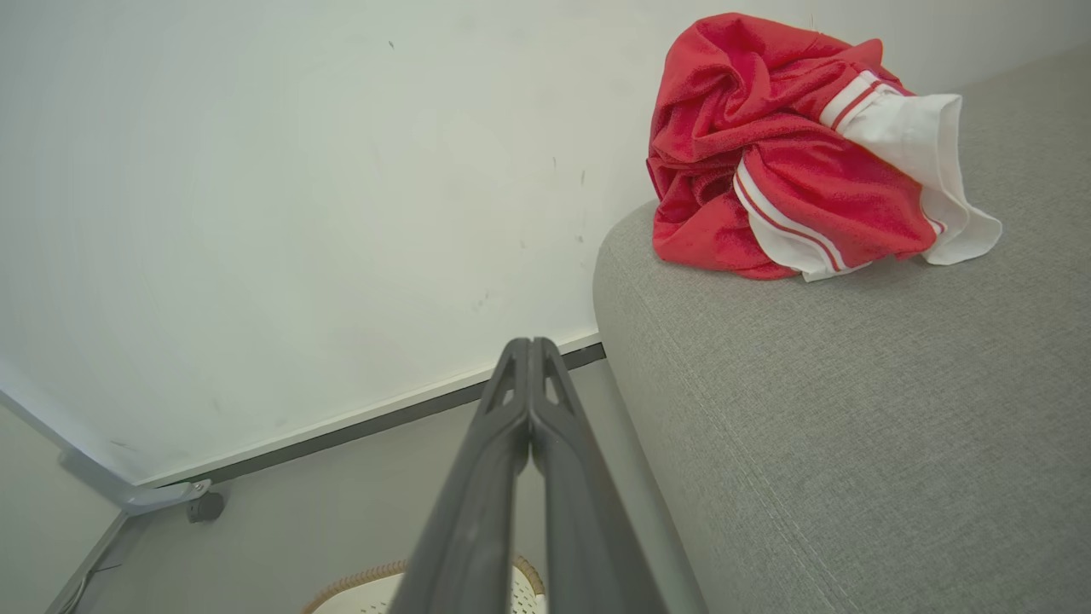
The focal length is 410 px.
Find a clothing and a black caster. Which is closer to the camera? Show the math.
Clothing: pixel (805, 154), depth: about 25.8 cm
Black caster: pixel (206, 506), depth: about 79.8 cm
Depths: 25.8 < 79.8
Closer: clothing
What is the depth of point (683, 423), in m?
0.30
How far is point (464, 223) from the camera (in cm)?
63.5
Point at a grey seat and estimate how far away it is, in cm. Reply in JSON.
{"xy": [857, 403], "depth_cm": 21.0}
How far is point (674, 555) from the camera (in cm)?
50.0
